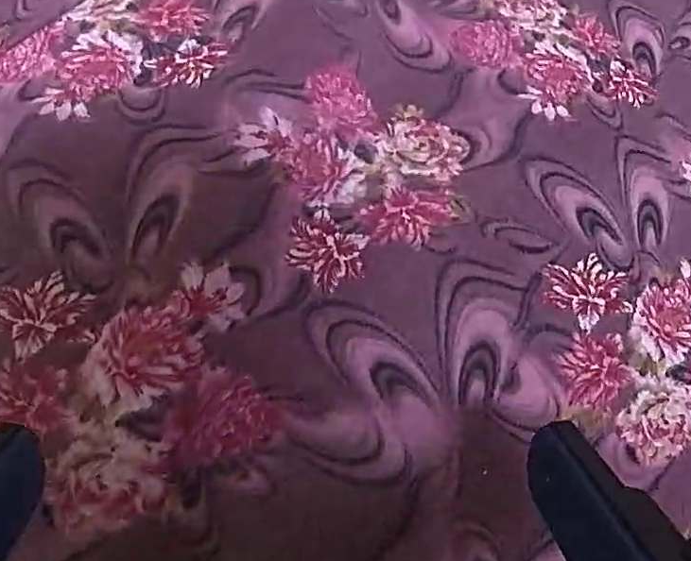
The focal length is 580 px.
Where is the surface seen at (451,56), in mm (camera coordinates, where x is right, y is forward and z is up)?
(33, 164, 67)

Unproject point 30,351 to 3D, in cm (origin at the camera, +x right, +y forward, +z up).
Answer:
(-6.9, 11.5, -1.6)

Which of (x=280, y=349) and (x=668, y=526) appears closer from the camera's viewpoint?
(x=668, y=526)

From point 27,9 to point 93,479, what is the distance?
132mm

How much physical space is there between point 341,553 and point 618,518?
0.06 metres

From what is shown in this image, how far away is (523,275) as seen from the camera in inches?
5.75

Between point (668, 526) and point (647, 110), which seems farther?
point (647, 110)

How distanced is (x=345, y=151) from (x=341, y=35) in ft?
0.11

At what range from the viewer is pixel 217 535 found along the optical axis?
11.5 centimetres

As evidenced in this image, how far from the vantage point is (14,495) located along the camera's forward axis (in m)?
0.09

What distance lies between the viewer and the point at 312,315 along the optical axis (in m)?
0.14

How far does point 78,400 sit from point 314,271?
62 millimetres

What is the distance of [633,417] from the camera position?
0.14m

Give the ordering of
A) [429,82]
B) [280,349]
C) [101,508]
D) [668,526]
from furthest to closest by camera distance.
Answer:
[429,82], [280,349], [101,508], [668,526]

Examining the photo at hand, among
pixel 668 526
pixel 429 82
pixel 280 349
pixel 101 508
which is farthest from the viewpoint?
pixel 429 82

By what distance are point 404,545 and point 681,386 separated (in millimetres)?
88

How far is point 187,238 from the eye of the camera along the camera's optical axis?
0.13 meters

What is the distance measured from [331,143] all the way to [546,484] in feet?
0.31

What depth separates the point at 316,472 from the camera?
123mm

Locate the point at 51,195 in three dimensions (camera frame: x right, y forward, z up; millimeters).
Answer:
(-71, 128, 21)

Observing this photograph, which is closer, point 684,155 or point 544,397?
point 544,397

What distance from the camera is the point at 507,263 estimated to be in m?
0.15

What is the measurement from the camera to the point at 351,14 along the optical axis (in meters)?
0.15
